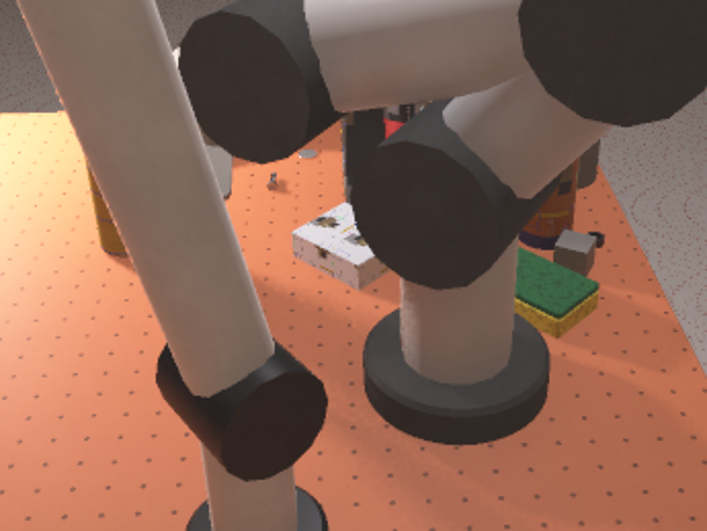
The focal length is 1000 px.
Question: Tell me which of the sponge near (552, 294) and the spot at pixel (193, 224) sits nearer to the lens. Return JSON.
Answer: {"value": "spot at pixel (193, 224)"}

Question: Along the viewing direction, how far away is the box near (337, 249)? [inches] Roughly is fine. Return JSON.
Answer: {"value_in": 36}

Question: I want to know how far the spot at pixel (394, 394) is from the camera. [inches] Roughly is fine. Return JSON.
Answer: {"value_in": 29}

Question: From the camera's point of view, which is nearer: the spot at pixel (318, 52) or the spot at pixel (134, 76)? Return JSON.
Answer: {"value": "spot at pixel (134, 76)"}

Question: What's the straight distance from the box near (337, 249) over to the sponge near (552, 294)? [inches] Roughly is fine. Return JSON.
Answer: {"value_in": 8}

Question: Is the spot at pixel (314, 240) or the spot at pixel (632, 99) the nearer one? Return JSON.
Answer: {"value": "spot at pixel (632, 99)"}

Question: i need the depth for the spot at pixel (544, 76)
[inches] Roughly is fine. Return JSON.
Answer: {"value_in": 22}

